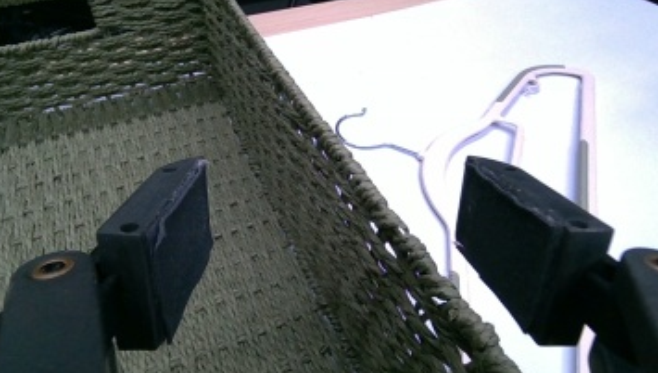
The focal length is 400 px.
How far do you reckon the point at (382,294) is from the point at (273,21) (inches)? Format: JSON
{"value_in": 17.4}
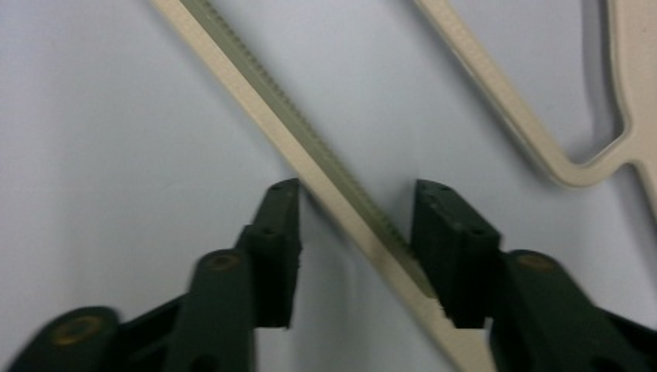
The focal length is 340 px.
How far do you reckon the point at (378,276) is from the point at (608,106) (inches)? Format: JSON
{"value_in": 3.5}
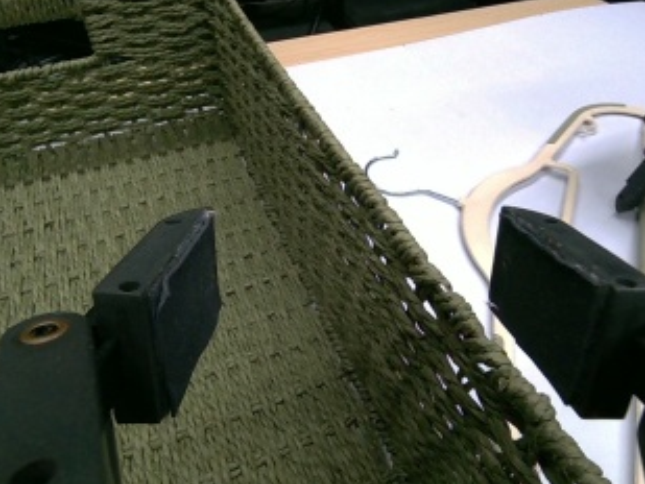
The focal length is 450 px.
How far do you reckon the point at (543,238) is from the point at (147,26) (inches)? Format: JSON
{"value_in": 12.9}
